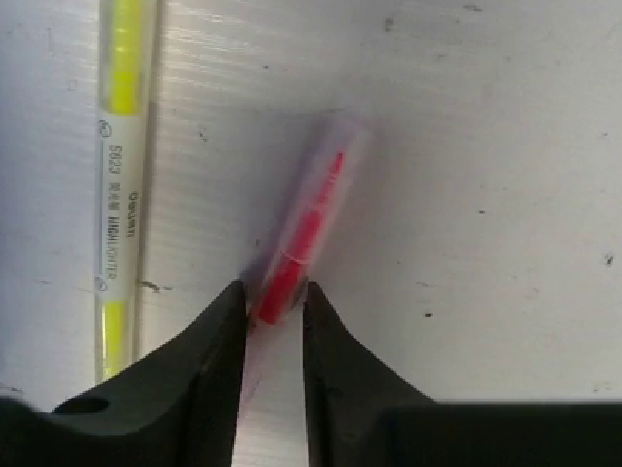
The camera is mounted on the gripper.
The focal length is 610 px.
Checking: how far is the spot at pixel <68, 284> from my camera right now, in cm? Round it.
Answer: Roughly 15 cm from the viewpoint.
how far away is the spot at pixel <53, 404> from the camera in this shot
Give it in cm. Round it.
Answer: Close to 18 cm.
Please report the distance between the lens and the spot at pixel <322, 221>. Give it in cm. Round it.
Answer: That's 14 cm.
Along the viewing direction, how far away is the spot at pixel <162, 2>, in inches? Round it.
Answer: About 4 in.
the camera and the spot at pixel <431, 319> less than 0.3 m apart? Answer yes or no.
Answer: yes
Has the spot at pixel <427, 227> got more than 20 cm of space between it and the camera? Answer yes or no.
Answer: no
